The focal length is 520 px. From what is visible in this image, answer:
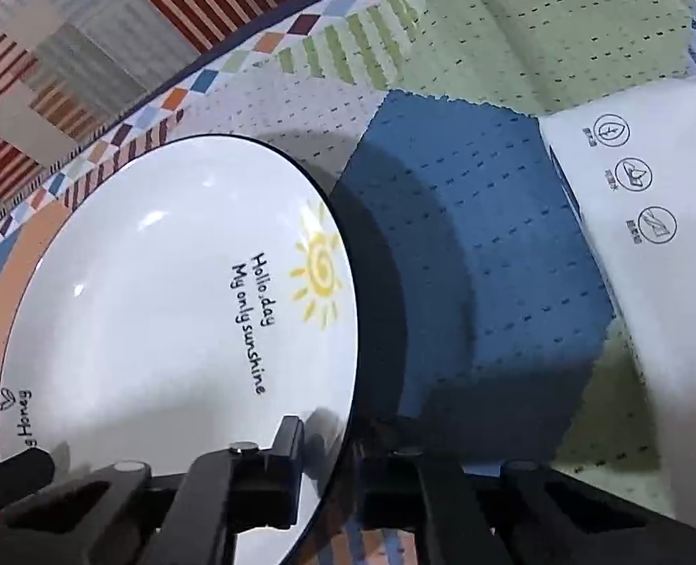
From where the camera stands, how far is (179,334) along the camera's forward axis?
21.0cm

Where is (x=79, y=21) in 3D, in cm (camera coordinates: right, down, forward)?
(-53.2, -53.8, 86.3)

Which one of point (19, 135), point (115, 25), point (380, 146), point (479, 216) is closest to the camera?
point (479, 216)

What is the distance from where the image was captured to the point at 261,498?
0.305 feet

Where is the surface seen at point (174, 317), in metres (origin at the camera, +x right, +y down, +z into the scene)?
(-0.073, 0.014, 0.211)

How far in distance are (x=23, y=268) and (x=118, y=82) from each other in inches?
34.82

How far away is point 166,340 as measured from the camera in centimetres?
21.1

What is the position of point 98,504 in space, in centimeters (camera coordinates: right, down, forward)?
(-3.9, 3.5, 7.0)

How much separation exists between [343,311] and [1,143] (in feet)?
4.193

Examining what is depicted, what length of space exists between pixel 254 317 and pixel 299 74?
0.439 ft

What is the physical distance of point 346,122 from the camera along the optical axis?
0.228 m

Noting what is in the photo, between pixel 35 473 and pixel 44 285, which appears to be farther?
pixel 44 285

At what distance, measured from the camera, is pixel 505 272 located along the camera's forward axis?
17.1 centimetres

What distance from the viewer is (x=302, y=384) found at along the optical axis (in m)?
0.169

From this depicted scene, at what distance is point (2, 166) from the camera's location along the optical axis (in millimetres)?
1111

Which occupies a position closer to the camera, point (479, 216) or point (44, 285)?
point (479, 216)

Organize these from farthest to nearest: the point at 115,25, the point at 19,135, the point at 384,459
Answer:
the point at 19,135 → the point at 115,25 → the point at 384,459

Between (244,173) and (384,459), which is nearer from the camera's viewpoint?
(384,459)

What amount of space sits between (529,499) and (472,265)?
0.363 ft

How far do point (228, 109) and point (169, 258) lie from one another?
100 millimetres

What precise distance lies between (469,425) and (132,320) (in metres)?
0.151

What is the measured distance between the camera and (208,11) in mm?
938

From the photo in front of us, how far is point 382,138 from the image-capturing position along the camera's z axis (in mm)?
215
